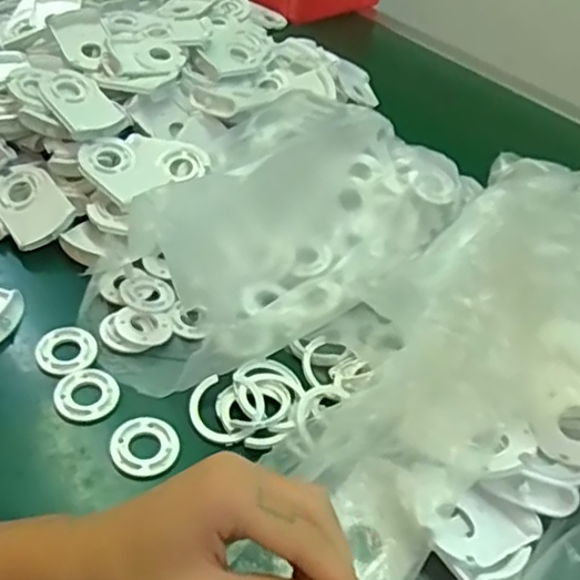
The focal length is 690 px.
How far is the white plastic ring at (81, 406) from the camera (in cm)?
48.8
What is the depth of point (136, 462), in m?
0.450
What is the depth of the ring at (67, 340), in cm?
51.7
